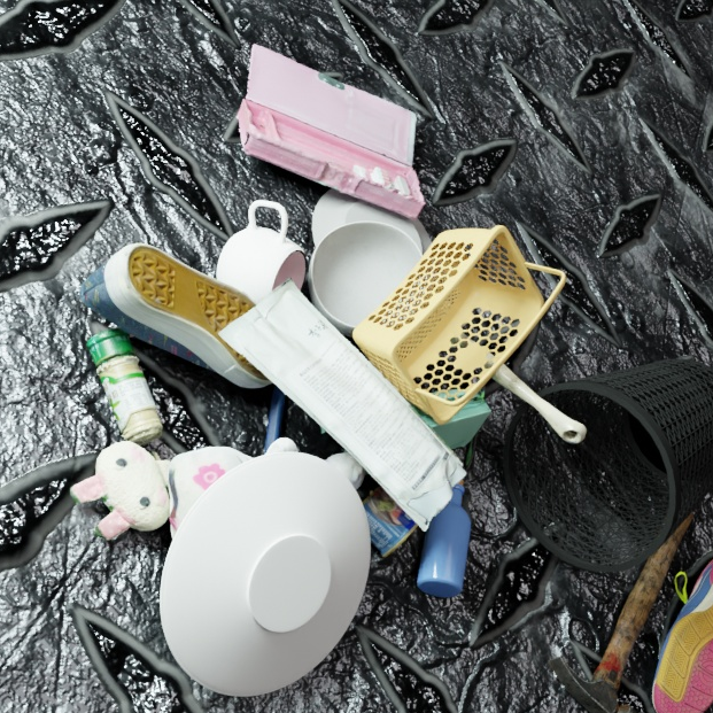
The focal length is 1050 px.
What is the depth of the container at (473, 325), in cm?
108.3
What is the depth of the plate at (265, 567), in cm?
95.2
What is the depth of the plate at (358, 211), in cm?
126.1
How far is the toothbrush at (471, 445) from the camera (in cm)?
122.4
